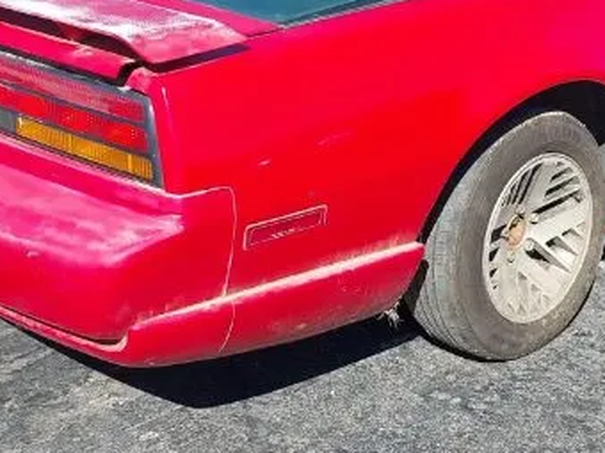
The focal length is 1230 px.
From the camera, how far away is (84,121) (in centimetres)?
265

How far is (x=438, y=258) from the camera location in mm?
3078

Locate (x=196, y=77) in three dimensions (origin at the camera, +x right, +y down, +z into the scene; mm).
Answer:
(-215, -306, 2519)

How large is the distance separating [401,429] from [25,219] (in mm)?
1038

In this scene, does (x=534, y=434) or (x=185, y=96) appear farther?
(x=534, y=434)

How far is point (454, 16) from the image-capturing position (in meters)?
2.97

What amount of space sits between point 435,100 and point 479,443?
0.83 m

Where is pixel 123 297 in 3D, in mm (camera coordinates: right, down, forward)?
(-356, 140, 2541)

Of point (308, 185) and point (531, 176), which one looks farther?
point (531, 176)

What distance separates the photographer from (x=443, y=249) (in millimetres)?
3065

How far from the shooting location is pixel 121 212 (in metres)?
2.59

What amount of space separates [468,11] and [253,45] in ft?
2.15

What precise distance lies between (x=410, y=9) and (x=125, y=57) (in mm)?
738

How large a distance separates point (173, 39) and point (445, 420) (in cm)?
120

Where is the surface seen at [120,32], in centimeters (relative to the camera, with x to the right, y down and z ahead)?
(-37, -39, 250)

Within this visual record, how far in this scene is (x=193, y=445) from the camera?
301 centimetres

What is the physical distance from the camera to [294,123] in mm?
2643

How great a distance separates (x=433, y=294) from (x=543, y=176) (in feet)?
1.45

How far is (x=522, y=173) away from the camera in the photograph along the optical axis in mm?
3144

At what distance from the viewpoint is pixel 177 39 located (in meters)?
2.50

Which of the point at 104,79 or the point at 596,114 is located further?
the point at 596,114
